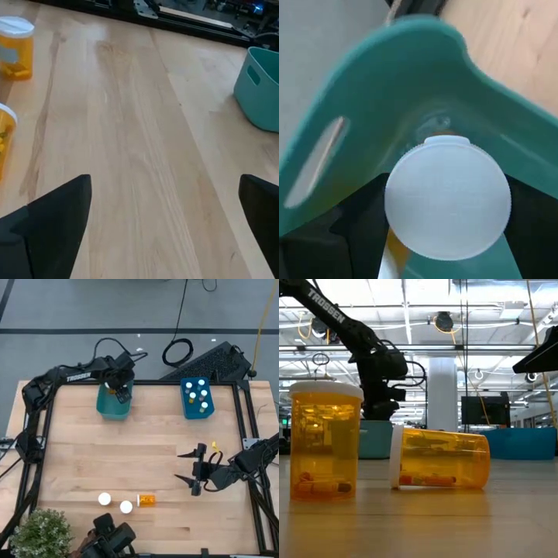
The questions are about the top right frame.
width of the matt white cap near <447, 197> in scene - 43 millimetres.
